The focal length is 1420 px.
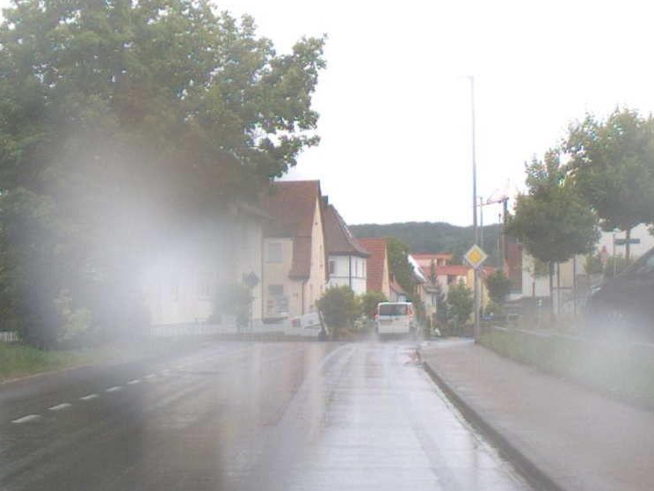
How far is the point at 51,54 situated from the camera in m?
39.5

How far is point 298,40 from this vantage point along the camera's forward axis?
42.7 meters

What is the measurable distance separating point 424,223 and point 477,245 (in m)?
1.85

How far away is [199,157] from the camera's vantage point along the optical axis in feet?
128

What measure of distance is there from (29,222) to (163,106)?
15.6 ft

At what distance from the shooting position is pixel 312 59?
141 feet

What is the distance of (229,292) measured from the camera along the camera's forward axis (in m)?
75.9

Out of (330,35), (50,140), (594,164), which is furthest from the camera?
(330,35)

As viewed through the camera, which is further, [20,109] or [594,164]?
[20,109]

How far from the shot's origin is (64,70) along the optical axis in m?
43.3

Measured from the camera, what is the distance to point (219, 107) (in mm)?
39058

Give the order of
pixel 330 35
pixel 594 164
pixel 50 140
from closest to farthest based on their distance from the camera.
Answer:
pixel 594 164 → pixel 50 140 → pixel 330 35

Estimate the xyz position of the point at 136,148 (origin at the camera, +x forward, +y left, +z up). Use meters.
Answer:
(39.79, 5.30, 2.58)

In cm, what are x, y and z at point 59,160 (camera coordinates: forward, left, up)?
(3901, 732, 222)

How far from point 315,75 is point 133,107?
712cm

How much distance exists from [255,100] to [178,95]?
2.29 m

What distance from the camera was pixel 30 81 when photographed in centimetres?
3872

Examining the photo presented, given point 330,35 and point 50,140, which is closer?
point 50,140

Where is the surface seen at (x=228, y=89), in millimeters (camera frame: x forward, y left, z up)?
(39678, 2733, 4137)

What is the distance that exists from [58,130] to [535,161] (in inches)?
652

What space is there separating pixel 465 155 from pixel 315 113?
503cm

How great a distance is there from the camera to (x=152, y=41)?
41.2 metres
